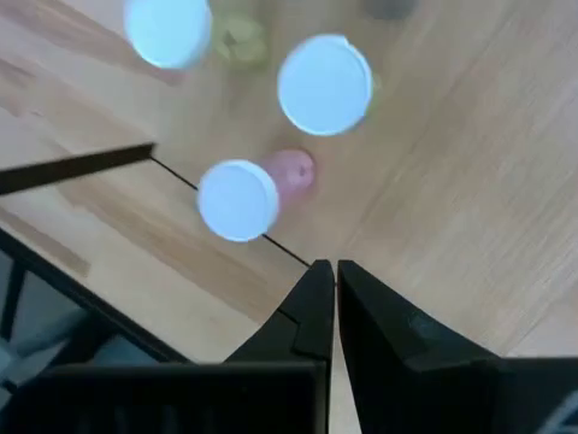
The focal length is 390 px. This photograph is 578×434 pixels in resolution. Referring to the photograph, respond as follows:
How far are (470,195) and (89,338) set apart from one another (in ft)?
1.035

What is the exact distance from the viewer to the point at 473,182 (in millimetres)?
160

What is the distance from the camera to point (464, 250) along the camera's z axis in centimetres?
16.9

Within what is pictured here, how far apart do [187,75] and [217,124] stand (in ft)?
0.089

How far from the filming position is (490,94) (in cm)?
14.9

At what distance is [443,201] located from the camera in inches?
6.53

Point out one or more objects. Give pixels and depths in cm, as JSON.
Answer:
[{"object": "pink bottle", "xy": [240, 199], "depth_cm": 12.6}]

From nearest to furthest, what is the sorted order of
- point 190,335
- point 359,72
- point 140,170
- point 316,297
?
point 316,297 → point 359,72 → point 140,170 → point 190,335

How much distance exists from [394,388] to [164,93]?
230mm

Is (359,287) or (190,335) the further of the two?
(190,335)

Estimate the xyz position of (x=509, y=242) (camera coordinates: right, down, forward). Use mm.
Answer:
(93, 11, 162)

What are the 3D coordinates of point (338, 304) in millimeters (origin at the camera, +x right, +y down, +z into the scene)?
(12, 21, 93)

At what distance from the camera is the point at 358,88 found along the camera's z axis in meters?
0.106

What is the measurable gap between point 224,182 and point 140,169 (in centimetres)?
16.2

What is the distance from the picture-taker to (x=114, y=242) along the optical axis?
29.2cm

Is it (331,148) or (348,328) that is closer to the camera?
(348,328)

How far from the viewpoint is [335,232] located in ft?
0.609

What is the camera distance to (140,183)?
27.0 cm
